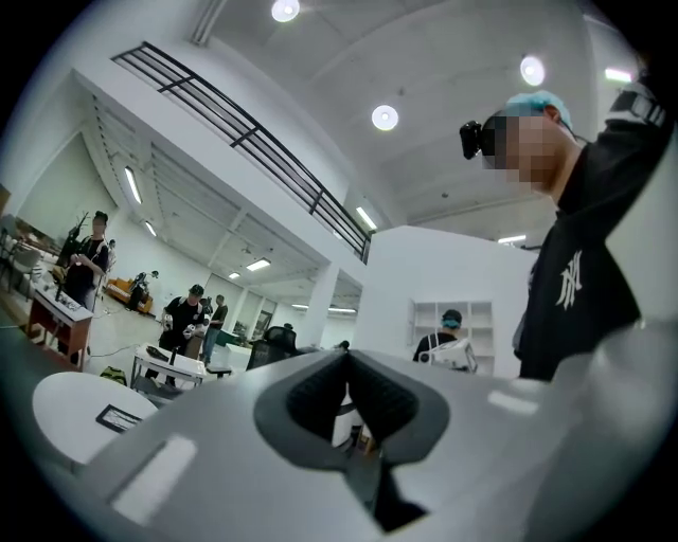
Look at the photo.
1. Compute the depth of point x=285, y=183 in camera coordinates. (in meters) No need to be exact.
around 2.2 meters
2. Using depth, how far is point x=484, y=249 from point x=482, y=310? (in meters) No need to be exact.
around 1.0 meters
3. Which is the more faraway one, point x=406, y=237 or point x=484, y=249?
point x=406, y=237
